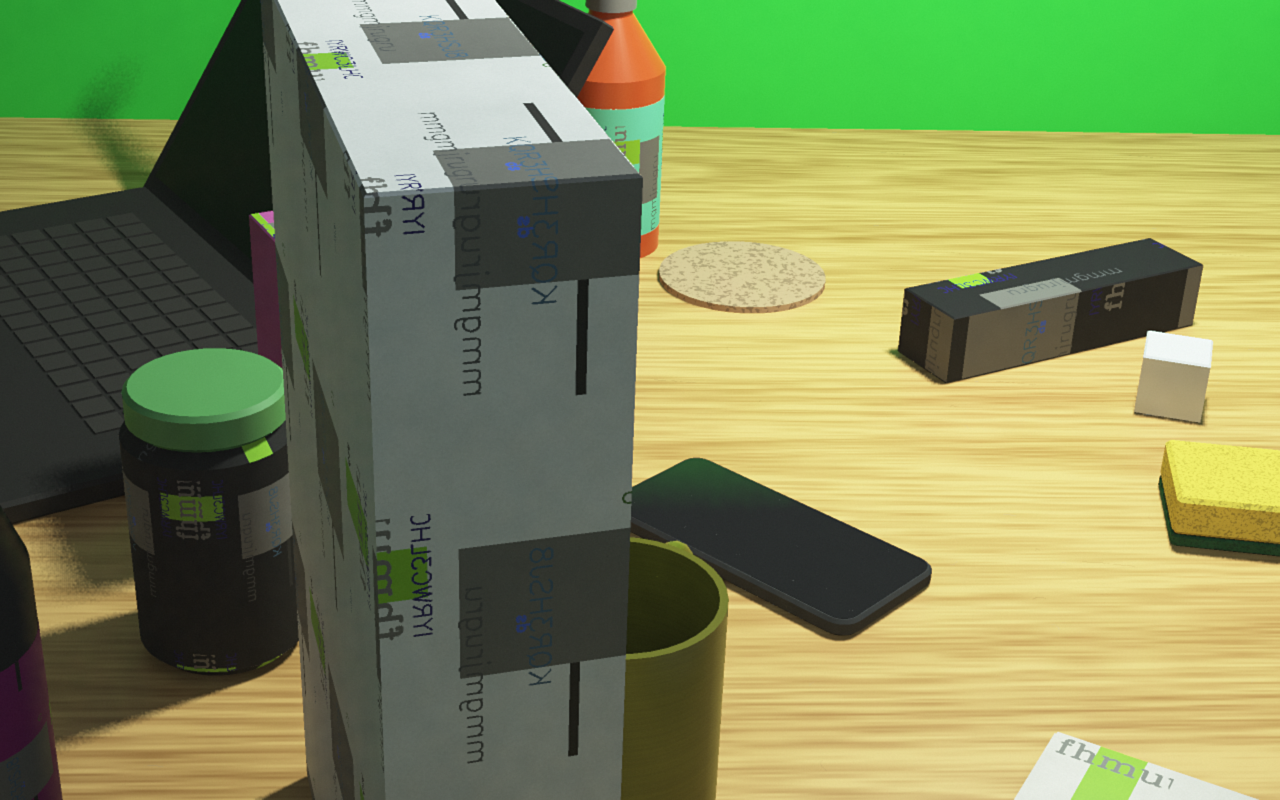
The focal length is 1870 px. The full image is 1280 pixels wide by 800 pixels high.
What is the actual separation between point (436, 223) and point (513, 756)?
0.14 meters

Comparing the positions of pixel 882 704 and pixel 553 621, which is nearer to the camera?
pixel 553 621

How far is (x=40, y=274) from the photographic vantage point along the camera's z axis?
3.430 ft

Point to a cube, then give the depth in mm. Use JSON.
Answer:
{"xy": [1174, 376], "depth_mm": 951}

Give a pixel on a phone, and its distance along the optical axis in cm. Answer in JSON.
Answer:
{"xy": [777, 546], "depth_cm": 82.1}

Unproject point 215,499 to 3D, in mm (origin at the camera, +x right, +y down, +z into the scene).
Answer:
(-158, 37, 694)

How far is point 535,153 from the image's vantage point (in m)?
0.41

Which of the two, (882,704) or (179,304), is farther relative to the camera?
(179,304)

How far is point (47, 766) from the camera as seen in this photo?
57.2cm

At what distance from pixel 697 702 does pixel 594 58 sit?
1.255 feet

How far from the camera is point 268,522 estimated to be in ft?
2.33

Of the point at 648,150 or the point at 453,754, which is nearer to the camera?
the point at 453,754

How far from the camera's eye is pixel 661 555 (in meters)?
0.67

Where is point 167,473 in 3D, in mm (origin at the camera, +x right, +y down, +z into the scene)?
(-174, 27, 689)

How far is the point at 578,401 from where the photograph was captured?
420 millimetres

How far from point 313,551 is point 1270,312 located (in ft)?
2.31

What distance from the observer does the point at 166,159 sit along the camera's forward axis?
3.821 ft

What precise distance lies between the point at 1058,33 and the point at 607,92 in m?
0.42

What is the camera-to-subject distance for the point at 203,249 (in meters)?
1.09
